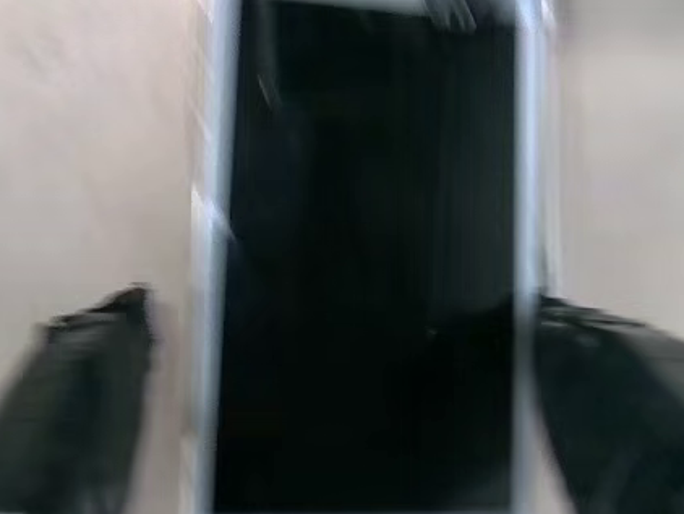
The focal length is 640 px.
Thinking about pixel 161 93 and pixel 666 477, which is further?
pixel 161 93

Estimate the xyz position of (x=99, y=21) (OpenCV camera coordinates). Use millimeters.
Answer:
(-41, -40, 105)

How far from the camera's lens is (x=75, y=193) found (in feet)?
0.337

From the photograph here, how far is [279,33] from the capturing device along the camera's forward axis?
9.8 cm

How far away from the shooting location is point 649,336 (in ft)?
0.263

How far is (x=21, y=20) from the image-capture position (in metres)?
0.103

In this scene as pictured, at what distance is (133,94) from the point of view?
10.5 cm

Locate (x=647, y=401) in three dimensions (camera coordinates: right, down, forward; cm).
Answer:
(3.2, 1.5, 7.1)

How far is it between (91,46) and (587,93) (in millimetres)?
87

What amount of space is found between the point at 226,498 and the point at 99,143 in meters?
0.061

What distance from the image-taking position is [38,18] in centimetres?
10.3

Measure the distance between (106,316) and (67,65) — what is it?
4.7 centimetres

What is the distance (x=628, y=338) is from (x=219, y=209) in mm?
57

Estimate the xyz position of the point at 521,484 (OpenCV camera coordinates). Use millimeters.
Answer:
(27, 35, 101)

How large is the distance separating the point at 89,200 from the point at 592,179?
8.8 cm

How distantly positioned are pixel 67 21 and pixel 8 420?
0.238 ft

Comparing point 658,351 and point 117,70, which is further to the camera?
point 117,70

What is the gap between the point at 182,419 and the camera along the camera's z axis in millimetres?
105

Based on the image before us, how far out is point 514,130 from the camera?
0.344 feet

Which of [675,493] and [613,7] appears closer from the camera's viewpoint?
[675,493]

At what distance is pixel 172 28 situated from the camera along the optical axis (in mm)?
107
